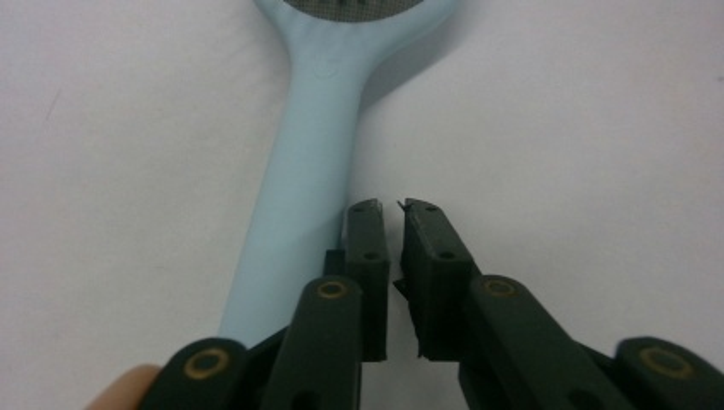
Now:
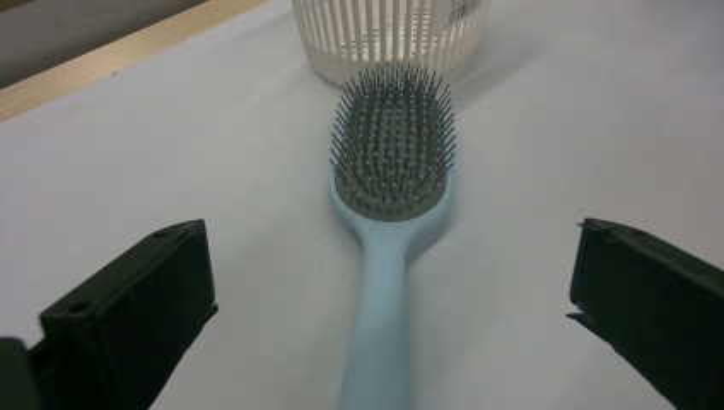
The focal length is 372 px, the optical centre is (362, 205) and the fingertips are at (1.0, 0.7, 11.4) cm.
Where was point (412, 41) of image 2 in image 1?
out of view
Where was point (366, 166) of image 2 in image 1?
out of view
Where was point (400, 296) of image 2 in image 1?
[344, 140]
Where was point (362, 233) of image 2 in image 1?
[290, 33]
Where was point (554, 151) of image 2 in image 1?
out of view
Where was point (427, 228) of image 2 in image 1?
[409, 38]
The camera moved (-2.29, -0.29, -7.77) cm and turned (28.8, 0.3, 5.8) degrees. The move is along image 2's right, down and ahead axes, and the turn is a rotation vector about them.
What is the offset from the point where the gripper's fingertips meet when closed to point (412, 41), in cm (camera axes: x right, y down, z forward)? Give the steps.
In image 1: out of view, so can't triangulate
Estimated depth ≈ 23.3 cm
Right of the camera = (x − centre x) × depth ÷ focal length = (412 − 362) × 23.3 ÷ 372 = 3.1 cm
Down from the camera = (y − centre y) × depth ÷ focal length = (41 − 205) × 23.3 ÷ 372 = -10.3 cm
Offset = (right, down, depth) − fingertips = (3.1, -10.3, 23.3) − (1.0, 0.7, 11.4) = (2.1, -11.0, 11.9) cm
Between the fingers? no
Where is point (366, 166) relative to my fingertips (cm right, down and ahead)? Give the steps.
In image 1: out of view, so can't triangulate
Estimated depth ≈ 19.4 cm
Right of the camera = (x − centre x) × depth ÷ focal length = (366 − 362) × 19.4 ÷ 372 = 0.2 cm
Down from the camera = (y − centre y) × depth ÷ focal length = (166 − 205) × 19.4 ÷ 372 = -2.0 cm
Offset = (right, down, depth) − fingertips = (0.2, -2.0, 19.4) − (1.0, 0.7, 11.4) = (-0.8, -2.7, 8.0) cm
Between the fingers? no
